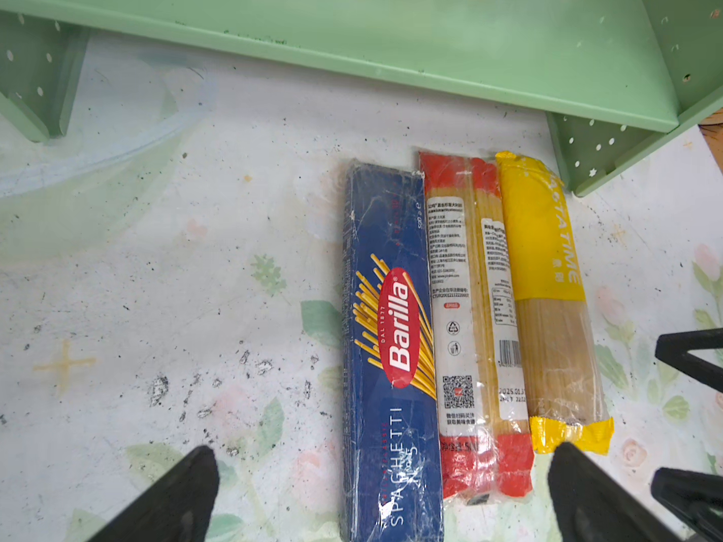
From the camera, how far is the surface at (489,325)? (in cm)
28.1 cm
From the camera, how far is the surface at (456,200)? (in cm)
31.2 cm
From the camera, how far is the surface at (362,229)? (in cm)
27.7 cm
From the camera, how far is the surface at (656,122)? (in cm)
26.1 cm
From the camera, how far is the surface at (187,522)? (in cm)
8.3 cm
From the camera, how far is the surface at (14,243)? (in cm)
25.8 cm
